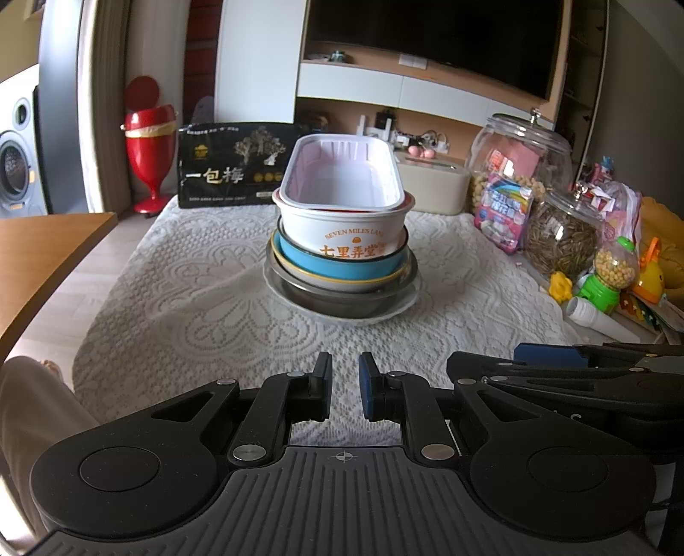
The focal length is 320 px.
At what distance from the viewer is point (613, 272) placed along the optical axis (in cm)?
37.3

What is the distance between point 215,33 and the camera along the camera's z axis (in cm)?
133.9

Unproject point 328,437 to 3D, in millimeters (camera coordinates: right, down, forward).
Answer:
(-13, 128, 243)

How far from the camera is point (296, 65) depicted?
1421 mm

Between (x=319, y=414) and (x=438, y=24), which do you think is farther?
(x=438, y=24)

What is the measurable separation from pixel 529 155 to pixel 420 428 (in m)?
0.72

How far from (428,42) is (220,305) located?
1.98 meters

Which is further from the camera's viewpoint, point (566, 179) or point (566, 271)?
point (566, 179)

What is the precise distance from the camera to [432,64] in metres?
1.62

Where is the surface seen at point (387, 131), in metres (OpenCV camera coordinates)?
(0.298, -1.022, 1.995)

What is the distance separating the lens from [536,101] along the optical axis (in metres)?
1.72

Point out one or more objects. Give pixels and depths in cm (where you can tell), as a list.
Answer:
- glass dish [402,304]
- steel bowl [342,300]: 30.3 cm
- pink-lined tray [342,173]: 39.1 cm
- blue bowl [338,267]: 29.6 cm
- lace-covered worktop [180,300]
- white printed bowl [342,233]: 28.2 cm

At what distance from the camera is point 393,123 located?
1.98 metres

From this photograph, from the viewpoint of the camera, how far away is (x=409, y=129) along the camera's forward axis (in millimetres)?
2010

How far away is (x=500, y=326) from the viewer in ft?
1.27

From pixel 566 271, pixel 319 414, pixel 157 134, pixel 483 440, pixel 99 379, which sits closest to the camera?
pixel 483 440

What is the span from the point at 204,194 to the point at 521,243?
63.3cm

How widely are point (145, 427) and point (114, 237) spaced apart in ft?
5.15
